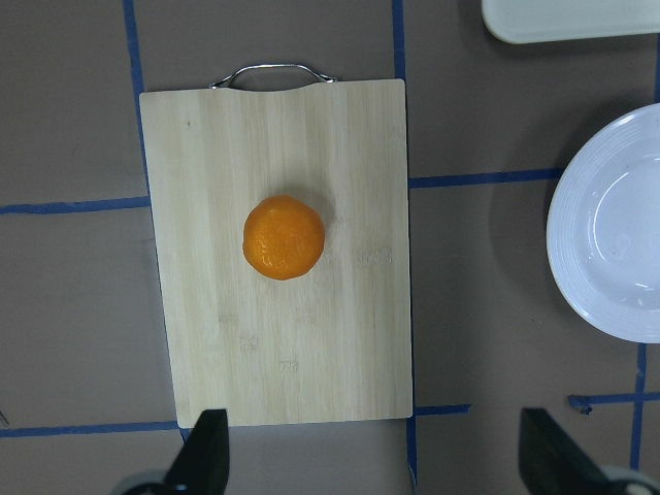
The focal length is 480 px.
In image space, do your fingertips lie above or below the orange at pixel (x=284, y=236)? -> below
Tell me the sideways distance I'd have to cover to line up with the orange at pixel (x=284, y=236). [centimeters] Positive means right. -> -5.4
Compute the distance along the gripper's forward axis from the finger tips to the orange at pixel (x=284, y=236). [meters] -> 0.236
